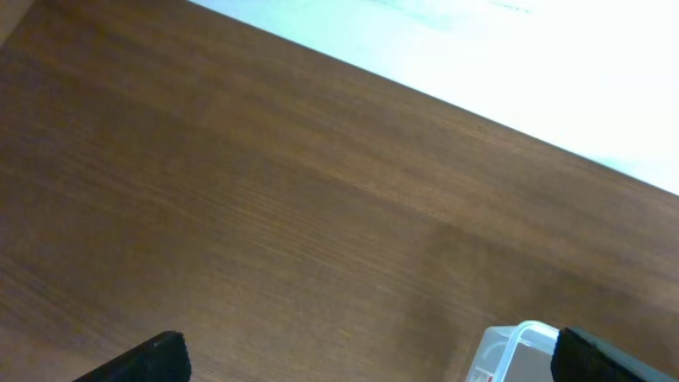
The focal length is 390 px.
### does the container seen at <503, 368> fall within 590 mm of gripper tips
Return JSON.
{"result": true}

